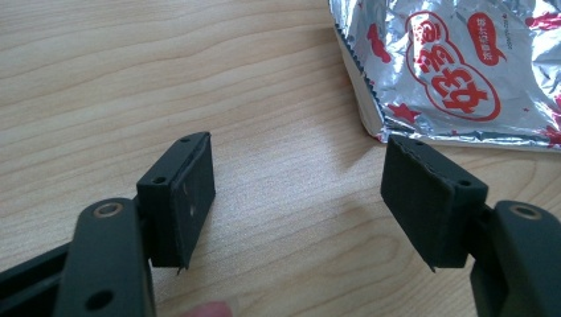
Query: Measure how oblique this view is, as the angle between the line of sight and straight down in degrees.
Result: 29
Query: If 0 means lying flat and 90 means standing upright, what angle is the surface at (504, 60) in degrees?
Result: 10
